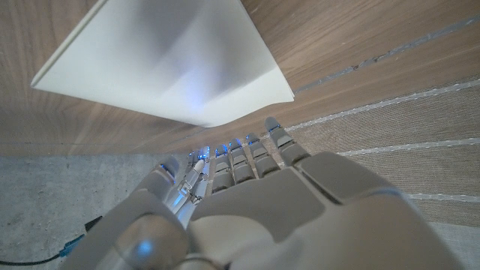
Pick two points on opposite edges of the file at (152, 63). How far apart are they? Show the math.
Real size ≈ 24.5 cm
Endpoints: (46, 63), (276, 63)
Size in pixels = 276 - 46 = 230 px
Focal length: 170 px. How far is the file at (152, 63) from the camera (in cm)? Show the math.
Depth = focal length * real size / size in pixels = 170 * 24.5 / 230 = 18.1 cm
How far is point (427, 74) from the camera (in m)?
0.304
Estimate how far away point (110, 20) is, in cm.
13.0
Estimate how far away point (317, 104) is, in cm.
39.8
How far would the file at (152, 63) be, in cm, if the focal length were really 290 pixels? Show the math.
Depth = focal length * real size / size in pixels = 290 * 24.5 / 230 = 30.9 cm
